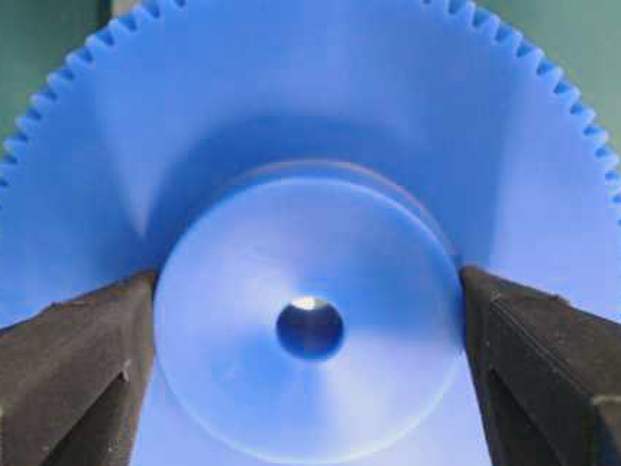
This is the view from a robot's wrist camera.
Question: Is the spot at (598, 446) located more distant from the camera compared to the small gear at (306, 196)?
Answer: No.

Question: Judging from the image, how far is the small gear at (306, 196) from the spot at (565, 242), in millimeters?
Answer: 53

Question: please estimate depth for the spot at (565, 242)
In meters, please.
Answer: 0.173

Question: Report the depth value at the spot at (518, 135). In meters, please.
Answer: 0.166

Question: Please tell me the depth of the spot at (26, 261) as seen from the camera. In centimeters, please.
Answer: 17.4

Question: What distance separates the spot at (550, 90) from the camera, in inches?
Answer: 6.4

